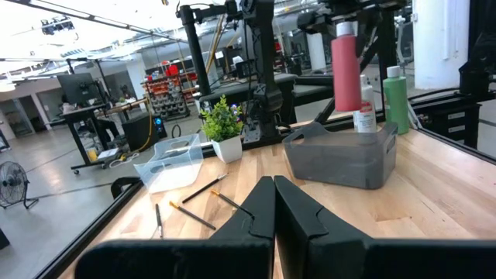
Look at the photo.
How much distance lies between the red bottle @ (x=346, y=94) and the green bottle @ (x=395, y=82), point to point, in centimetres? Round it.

20 centimetres

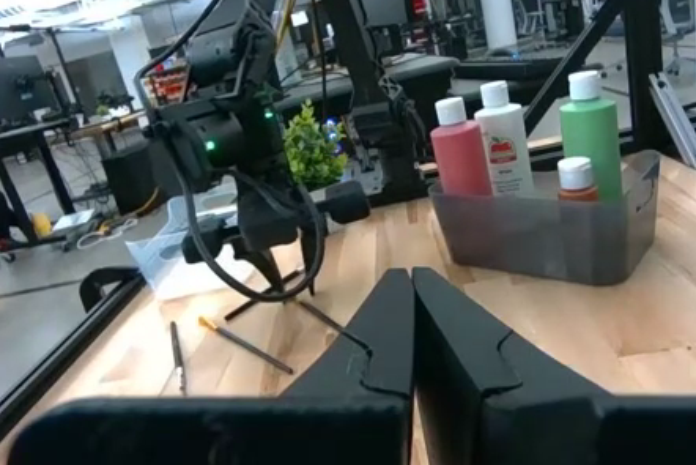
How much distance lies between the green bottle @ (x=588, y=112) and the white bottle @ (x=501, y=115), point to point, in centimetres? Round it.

9 centimetres

